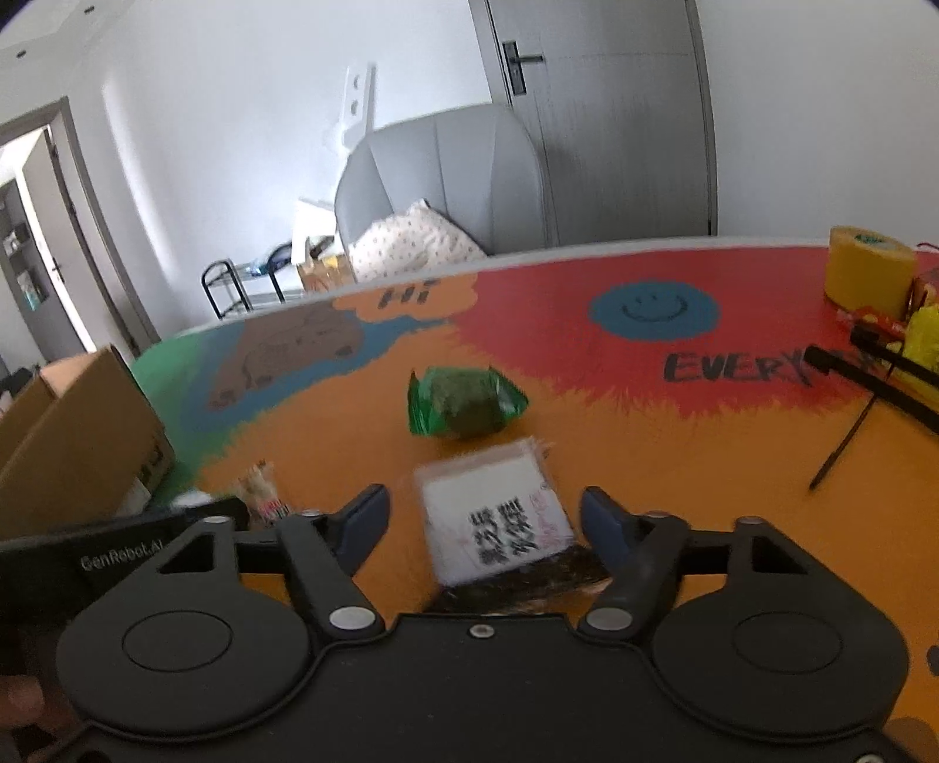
A gripper closing on the green packet at (455, 401) needs an opening of about 3.5cm.
Along its longest axis, the green packet at (455, 401) measures 5.8cm.
